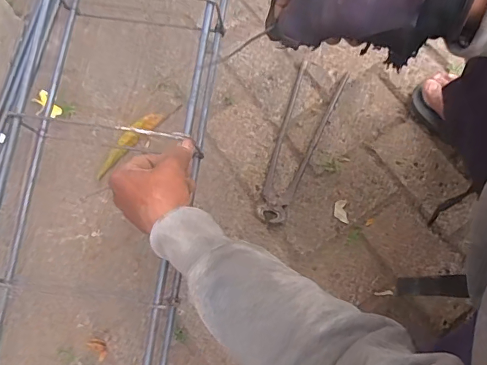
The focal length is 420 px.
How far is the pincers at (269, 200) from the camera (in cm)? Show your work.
Opposite edges: (347, 72), (277, 225)
Real span ≈ 28.5 cm
Span in pixels = √((347 − 277)² + (225 − 72)²) = 168 px
Depth = focal length × real span ÷ span in pixels = 420 × 28.5 ÷ 168 = 71.2 cm
